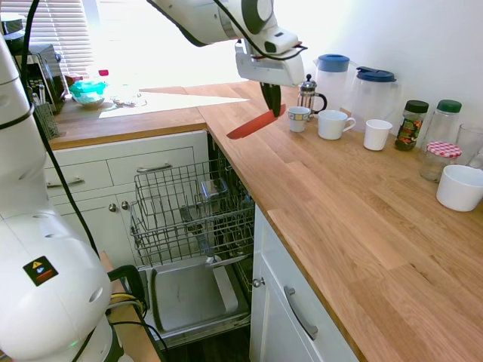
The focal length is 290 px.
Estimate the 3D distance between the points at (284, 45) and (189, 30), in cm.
19.4
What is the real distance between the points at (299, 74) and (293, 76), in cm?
2.1
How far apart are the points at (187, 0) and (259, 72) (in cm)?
23.2
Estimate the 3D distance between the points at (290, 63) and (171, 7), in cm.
25.8
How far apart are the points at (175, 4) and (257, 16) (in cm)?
14.7
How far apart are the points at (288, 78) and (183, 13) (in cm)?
25.2
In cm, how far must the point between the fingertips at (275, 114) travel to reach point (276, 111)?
1.8
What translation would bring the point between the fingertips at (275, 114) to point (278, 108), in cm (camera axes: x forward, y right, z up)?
-1.6, 0.6, 1.0
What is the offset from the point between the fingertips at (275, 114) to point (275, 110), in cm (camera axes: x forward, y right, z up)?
-2.4, -0.5, 0.4
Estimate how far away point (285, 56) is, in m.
0.618
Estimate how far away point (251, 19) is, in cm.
53.1
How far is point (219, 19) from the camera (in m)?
0.542
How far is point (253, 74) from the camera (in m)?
0.734
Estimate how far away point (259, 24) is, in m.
0.548
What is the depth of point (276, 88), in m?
0.725
